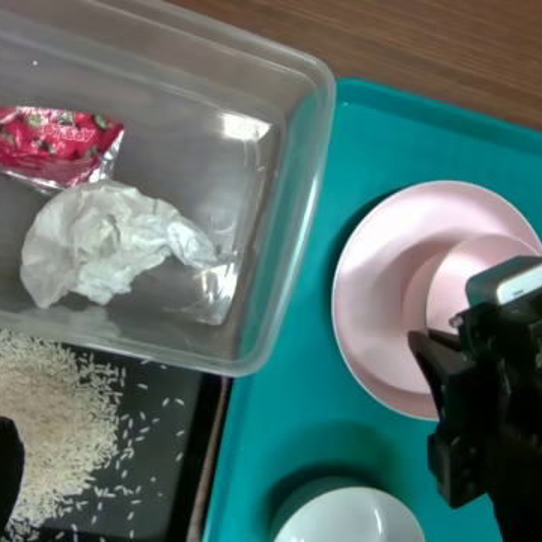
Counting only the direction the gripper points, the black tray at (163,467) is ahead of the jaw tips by 19 centimeters.
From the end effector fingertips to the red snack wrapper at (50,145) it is 29 centimeters.
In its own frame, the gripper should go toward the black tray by 7 centimeters to the left and 22 centimeters down.
